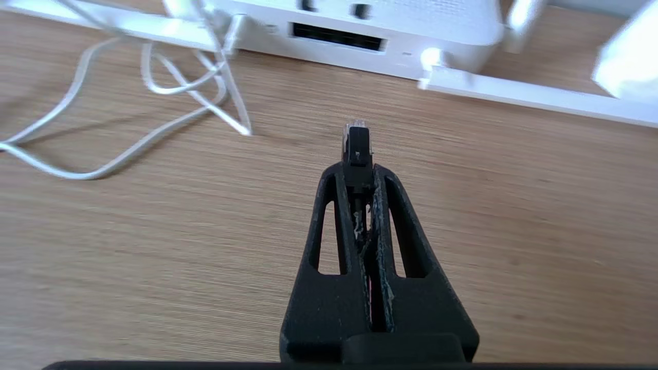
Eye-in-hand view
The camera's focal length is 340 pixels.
The point at column 17, row 61 — depth? I need it in inches. Roughly is fine. -> It's 7 inches away.
Measure the straight-line distance from the router at column 390, row 26 to the point at column 26, row 132. I need it in inches. Roughly is fine. -> Estimated: 8 inches.
Please tell me the depth of the router at column 390, row 26 as seen from the camera. I need it in inches. Roughly is fine. -> 7 inches or so.
I want the one farther from the camera, the point at column 153, row 250 or the point at column 26, row 132. -> Farther: the point at column 26, row 132
What's the camera depth reading for the point at column 273, row 70? I need it in inches. Roughly is fine. -> Estimated at 8 inches.
